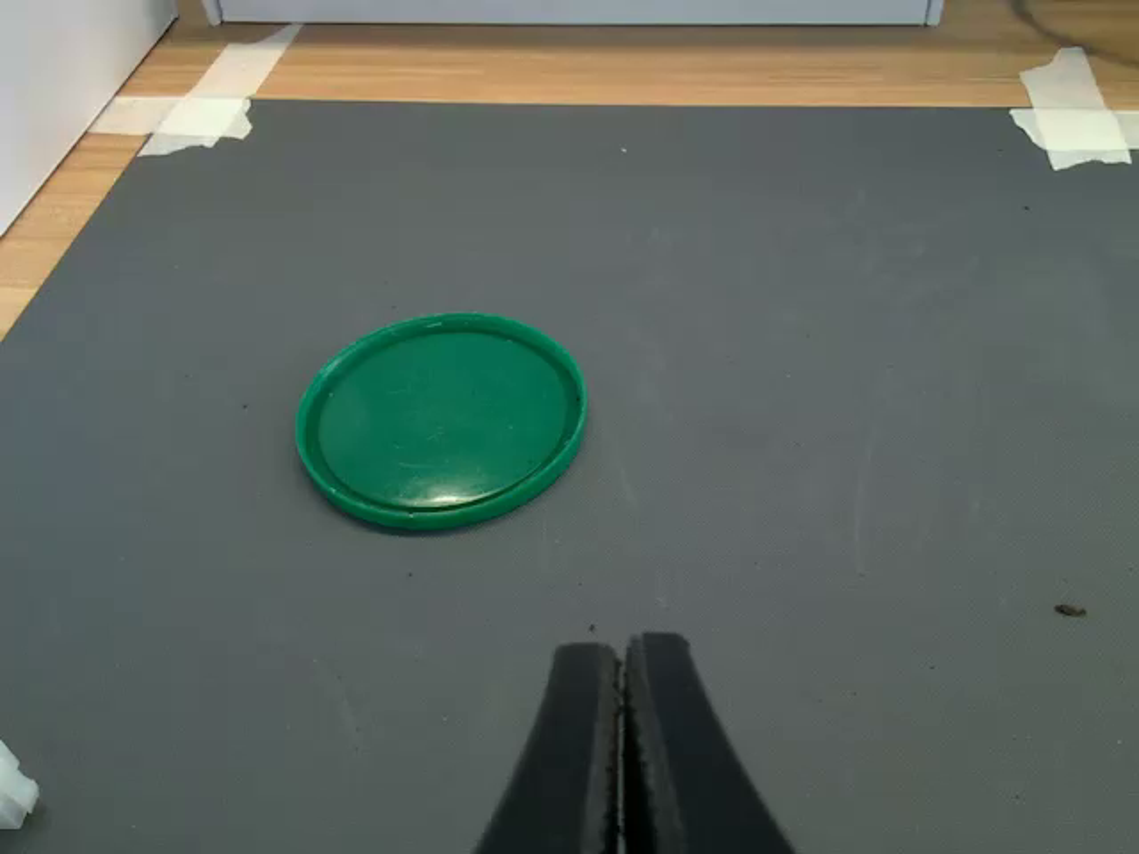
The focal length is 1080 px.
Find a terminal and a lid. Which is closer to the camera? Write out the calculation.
Terminal: pixel (11, 787), depth ≈ 24.2 cm
Lid: pixel (442, 422), depth ≈ 32.7 cm
Compare the depths: 24.2 < 32.7
Answer: terminal
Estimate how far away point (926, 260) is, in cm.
38.1
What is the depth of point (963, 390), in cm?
33.5
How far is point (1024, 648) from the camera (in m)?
0.269
